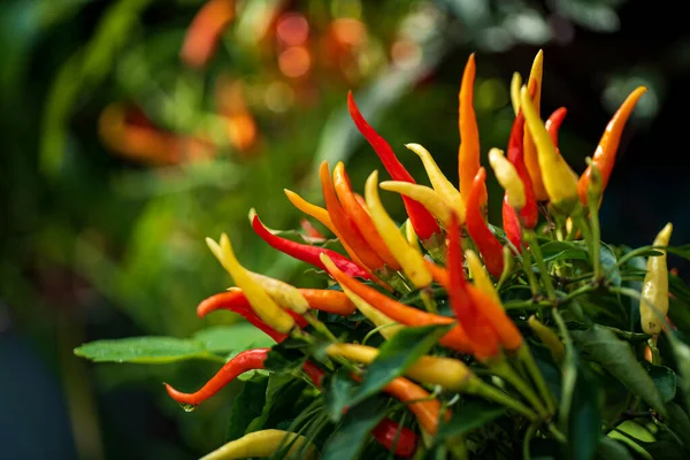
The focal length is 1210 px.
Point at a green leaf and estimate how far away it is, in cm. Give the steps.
Position in the image: (142, 350)
Opposite edges: (75, 351), (206, 350)
Span in pixels = sqrt((206 - 75)^2 + (351 - 350)^2) = 131 px
True span: about 5.1 cm
Distance from the camera = focal length * true span / span in pixels = 1210 * 5.1 / 131 = 47.1 cm
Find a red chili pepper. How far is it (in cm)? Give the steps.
Position in the image: (404, 311)
Opposite edges: (327, 269), (470, 346)
Span in pixels = sqrt((470 - 327)^2 + (346 - 269)^2) = 162 px
True span: about 4.9 cm
Distance from the camera = focal length * true span / span in pixels = 1210 * 4.9 / 162 = 36.6 cm
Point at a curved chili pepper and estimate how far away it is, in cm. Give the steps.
Position in the image: (468, 135)
Opposite edges: (466, 207), (469, 55)
Span in pixels = sqrt((469 - 466)^2 + (207 - 55)^2) = 152 px
True span: about 5.2 cm
Distance from the camera = focal length * true span / span in pixels = 1210 * 5.2 / 152 = 41.4 cm
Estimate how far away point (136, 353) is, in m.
0.462
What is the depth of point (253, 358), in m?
0.400
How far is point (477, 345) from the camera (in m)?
0.355
